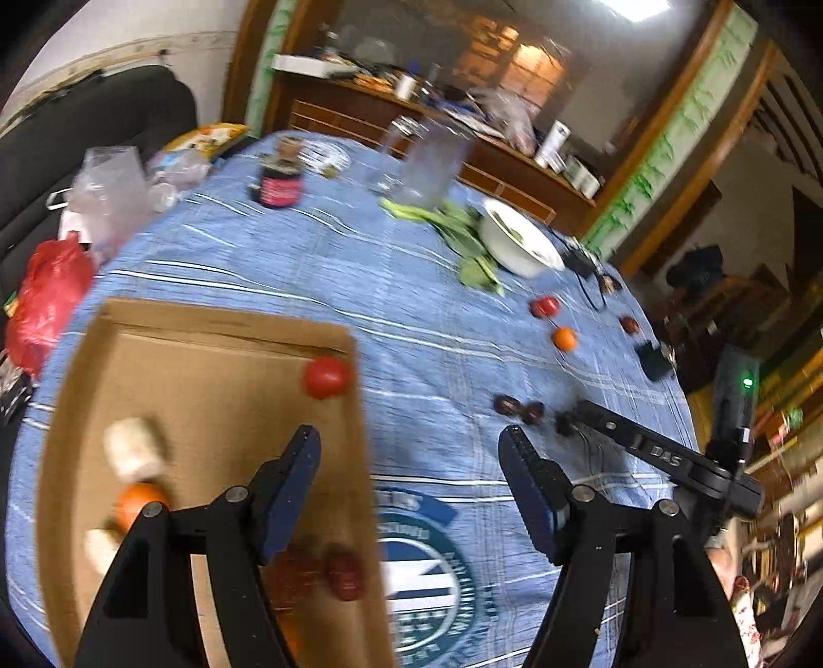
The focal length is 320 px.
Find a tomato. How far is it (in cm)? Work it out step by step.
Location: (327, 378)
Edge pixels: (304, 370), (349, 385)
Size in pixels = √((349 - 304)² + (385 - 370)²) = 47 px
Physical size ≈ 3.3 cm
Depth = focal length × physical size / size in pixels = 320 × 3.3 / 47 = 22.5 cm
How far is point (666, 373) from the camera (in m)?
0.430
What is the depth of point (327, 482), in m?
0.187
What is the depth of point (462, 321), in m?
0.335
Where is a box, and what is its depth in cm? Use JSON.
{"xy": [206, 411], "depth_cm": 17.7}
